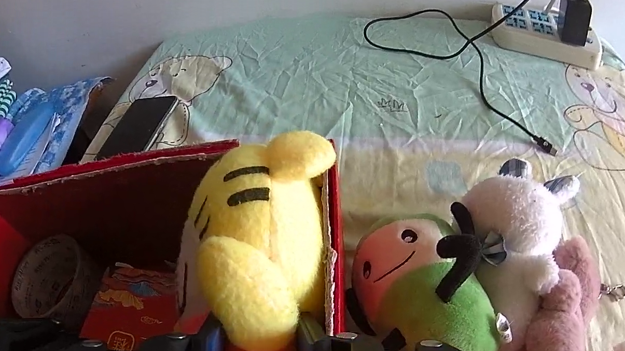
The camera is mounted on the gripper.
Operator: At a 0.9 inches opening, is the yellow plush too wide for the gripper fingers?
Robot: yes
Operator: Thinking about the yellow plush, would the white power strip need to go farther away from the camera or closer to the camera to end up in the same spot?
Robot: closer
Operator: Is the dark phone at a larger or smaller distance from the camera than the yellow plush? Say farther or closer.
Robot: farther
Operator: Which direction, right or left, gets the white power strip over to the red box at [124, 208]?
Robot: left
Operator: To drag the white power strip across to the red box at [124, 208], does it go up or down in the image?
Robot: down
